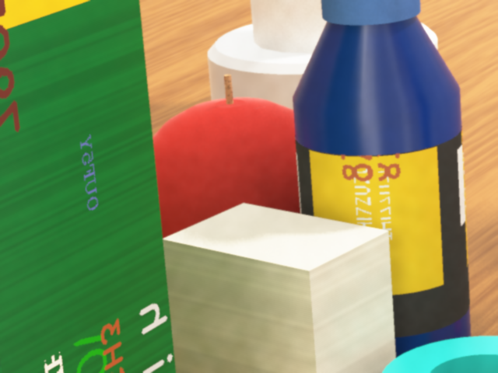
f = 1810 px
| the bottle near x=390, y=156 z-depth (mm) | 538 |
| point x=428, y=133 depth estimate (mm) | 540 |
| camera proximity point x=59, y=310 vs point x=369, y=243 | point x=59, y=310 |
